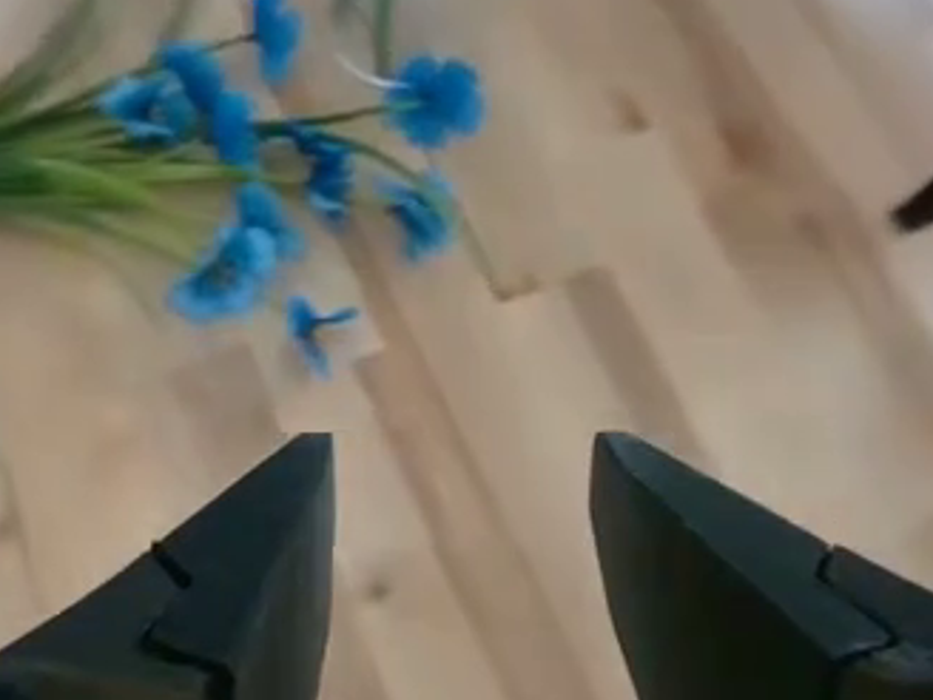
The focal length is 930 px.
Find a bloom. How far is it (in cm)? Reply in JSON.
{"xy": [436, 92], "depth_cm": 34.3}
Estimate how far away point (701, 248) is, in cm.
34.4
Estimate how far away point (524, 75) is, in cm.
36.4
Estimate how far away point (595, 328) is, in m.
0.331
